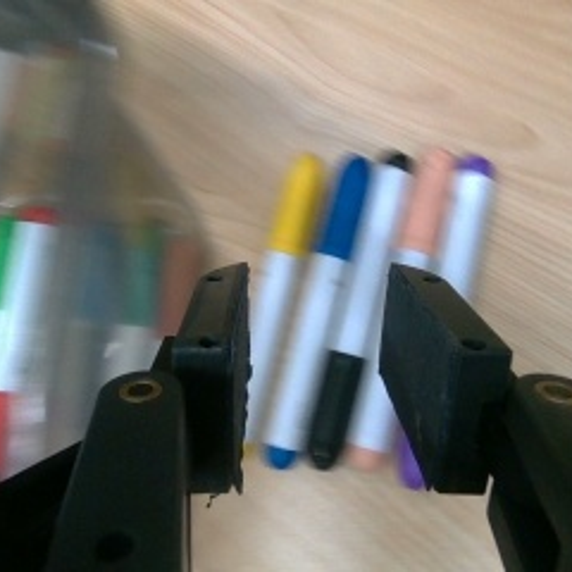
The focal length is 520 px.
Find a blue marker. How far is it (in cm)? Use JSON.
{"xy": [327, 265], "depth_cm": 21.7}
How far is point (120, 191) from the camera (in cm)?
26.4
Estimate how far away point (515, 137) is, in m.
0.22
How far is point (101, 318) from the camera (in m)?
0.23
